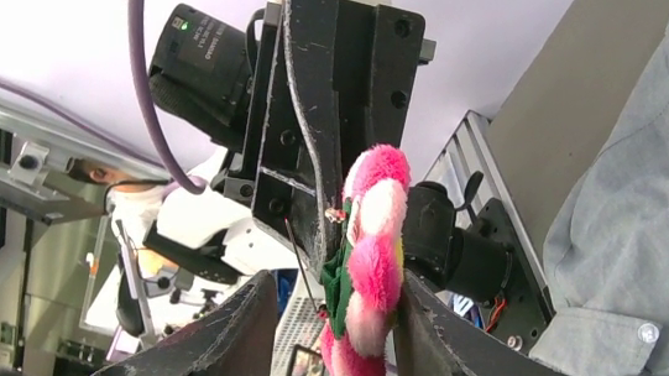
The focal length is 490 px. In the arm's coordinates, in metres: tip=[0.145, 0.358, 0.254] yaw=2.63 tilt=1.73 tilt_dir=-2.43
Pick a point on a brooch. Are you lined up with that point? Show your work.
Brooch: at (371, 259)
Spot straight below the gripper: (334, 277)
Gap right in the image ~ 0.026 m
Gap up in the image ~ -0.029 m (as if seen from straight overhead; perspective puts the point's pixel above the landing spot)
Image right, in the arm's axes = (cos(yaw), sin(yaw)) = (cos(2.63), sin(2.63)) = (-0.872, 0.490)
Image up, in the arm's axes = (-sin(yaw), cos(yaw)) = (-0.490, -0.872)
Move = gap right * image right + gap up * image up = 0.026 * (-0.872, 0.490) + (-0.029) * (-0.490, -0.872) = (-0.008, 0.038) m
Target = tip + move = (0.145, 0.358) + (-0.008, 0.038) = (0.137, 0.396) m
Distance to move = sqrt((-0.008)**2 + 0.038**2) = 0.039 m
Lined up (within 0.02 m)? 0.039 >= 0.02, so no
